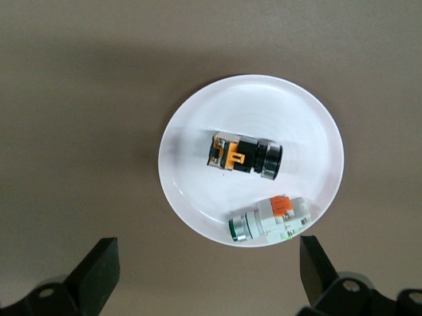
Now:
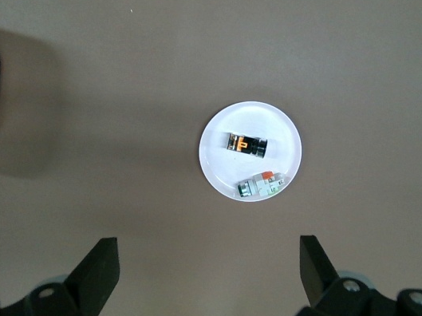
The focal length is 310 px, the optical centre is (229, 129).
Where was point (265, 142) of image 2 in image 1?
[278, 151]
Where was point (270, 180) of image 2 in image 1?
[286, 217]
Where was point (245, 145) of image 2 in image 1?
[240, 159]
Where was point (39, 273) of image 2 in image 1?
out of view
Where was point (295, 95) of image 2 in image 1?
[335, 61]
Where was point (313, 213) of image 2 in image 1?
[356, 259]
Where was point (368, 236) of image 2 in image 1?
out of view
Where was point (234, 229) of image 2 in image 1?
[225, 283]
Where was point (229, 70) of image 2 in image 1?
[210, 14]
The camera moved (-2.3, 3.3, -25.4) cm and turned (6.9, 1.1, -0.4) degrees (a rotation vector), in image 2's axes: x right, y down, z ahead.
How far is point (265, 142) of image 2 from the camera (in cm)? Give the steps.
Same point in image 1: (278, 151)
Lens distortion: small
Corrected for the turn = (278, 151) rotated by (-6.9, -1.1, 0.4) degrees = (272, 189)
Parallax in y = 189 − 142 = 47 px
Pixels from centre = 189 − 129 = 60 px
Depth = (focal length × move down − pixels from centre × move ahead) / parallax = (310 × 3.3 − 60 × (-25.4)) / 47 = (1023 − (-1524)) / 47 = 2547 / 47 = 54.2 cm
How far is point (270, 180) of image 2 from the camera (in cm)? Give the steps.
Same point in image 1: (286, 217)
Lens distortion: small
Corrected for the turn = (286, 217) rotated by (-6.9, -1.1, 0.4) degrees = (281, 259)
Parallax in y = 259 − 180 = 79 px
Pixels from centre = 259 − 129 = 130 px
Depth = (focal length × move down − pixels from centre × move ahead) / parallax = (310 × 3.3 − 130 × (-25.4)) / 79 = (1023 − (-3302)) / 79 = 4325 / 79 = 54.7 cm
